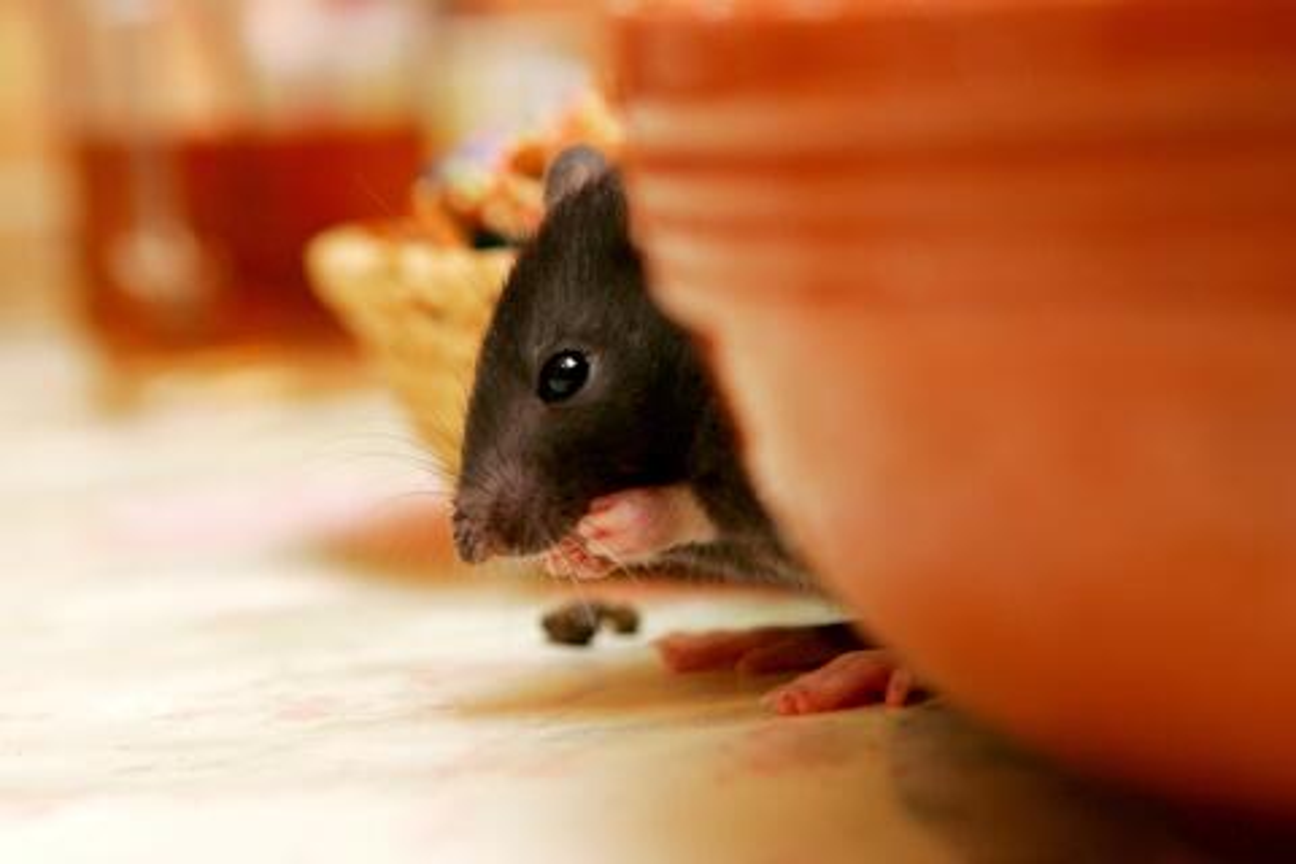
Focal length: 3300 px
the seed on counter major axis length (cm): 1.6
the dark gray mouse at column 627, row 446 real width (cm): 4.5
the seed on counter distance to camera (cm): 54.3
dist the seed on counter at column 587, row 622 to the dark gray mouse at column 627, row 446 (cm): 6.1
